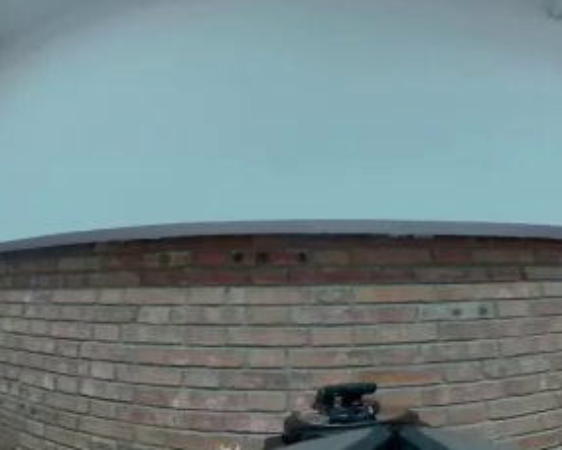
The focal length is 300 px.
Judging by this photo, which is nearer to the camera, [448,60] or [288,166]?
[288,166]

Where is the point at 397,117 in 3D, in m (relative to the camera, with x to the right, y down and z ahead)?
(0.335, -0.343, 0.862)

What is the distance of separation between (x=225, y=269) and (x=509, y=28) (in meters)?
1.58

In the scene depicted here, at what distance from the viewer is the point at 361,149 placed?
833mm

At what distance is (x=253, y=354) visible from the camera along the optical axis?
0.79 metres

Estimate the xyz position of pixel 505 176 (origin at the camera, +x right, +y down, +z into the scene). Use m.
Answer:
(0.631, -0.171, 0.704)

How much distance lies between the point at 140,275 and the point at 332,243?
622mm

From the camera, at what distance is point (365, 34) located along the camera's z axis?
1078mm

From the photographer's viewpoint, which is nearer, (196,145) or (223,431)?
(223,431)

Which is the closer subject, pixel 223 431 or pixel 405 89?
pixel 223 431

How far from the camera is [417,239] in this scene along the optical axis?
32.36 inches

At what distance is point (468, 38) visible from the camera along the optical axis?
3.297 feet

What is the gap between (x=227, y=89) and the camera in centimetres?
105.2

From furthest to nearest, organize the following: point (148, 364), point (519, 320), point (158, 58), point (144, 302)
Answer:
point (158, 58)
point (144, 302)
point (148, 364)
point (519, 320)

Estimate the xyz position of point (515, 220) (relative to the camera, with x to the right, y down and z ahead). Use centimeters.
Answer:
(62.1, -3.9, 64.1)

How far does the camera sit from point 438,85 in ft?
2.95

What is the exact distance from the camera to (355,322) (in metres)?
0.76

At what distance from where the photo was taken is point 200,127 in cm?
99.6

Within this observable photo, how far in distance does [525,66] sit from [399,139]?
0.74 metres

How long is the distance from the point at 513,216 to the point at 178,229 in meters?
0.95

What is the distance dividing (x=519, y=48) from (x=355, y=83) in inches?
31.43

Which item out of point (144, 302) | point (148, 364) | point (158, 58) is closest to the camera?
point (148, 364)

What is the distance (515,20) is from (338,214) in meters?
1.40
